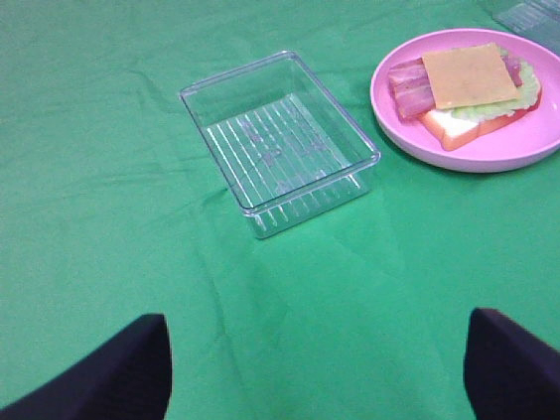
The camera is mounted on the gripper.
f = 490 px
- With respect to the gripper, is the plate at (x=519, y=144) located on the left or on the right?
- Right.
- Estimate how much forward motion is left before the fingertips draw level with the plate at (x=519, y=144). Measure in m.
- Approx. 0.37 meters.
